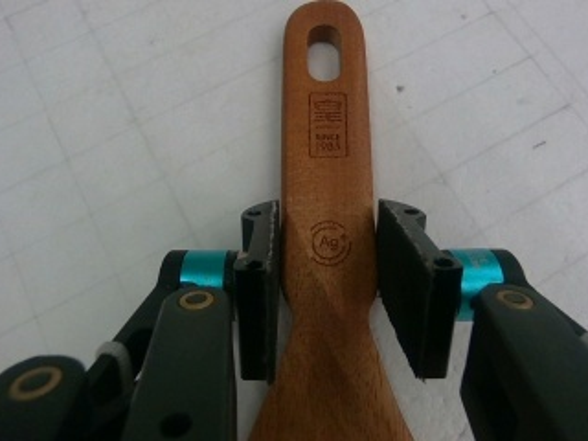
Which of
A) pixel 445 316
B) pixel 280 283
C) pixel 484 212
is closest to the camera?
pixel 445 316

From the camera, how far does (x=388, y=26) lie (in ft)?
0.428

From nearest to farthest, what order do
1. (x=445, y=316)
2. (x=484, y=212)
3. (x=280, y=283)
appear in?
(x=445, y=316) → (x=280, y=283) → (x=484, y=212)

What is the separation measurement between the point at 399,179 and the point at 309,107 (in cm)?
3.3

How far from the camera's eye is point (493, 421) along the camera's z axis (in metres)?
0.064

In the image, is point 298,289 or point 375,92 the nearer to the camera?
point 298,289

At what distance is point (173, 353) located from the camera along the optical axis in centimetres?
5.5

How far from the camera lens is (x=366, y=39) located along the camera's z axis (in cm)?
12.9

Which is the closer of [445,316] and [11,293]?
[445,316]

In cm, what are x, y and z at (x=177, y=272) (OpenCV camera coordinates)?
(-2.2, 1.0, 7.7)

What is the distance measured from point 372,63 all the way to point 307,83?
2.5cm

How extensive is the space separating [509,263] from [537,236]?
0.048 m

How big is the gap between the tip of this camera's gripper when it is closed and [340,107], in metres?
0.039

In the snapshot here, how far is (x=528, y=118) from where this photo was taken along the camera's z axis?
0.401 feet

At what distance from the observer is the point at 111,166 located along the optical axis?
0.389 feet

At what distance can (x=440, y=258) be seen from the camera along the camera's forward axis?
7.0 centimetres

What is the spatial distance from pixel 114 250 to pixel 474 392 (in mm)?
95

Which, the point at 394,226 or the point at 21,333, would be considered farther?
the point at 21,333

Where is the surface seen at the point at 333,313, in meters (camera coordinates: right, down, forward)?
(0.009, 0.020, 0.087)

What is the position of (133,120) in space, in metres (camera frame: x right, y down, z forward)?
(-0.050, -0.031, 0.122)

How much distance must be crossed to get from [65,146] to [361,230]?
9.3 cm

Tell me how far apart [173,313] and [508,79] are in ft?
0.399

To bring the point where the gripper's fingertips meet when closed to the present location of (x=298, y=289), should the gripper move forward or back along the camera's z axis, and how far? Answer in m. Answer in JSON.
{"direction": "back", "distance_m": 0.024}

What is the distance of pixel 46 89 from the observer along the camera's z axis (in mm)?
125

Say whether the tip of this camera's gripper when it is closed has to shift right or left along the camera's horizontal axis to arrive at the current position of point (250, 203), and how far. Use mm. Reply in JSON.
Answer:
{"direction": "left", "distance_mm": 20}

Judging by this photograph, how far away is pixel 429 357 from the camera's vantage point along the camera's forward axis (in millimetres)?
73

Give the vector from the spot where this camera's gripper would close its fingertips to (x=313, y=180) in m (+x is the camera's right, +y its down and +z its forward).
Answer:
(-0.003, -0.016, -0.018)
